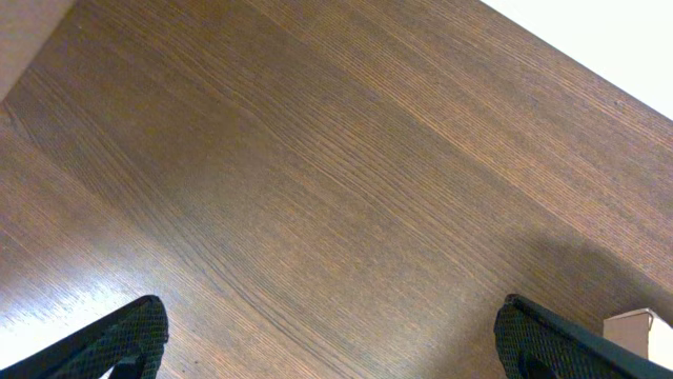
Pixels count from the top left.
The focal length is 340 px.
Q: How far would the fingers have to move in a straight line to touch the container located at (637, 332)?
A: 14.6in
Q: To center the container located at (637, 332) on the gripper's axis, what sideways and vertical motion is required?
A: right: 11.0in / down: 7.3in
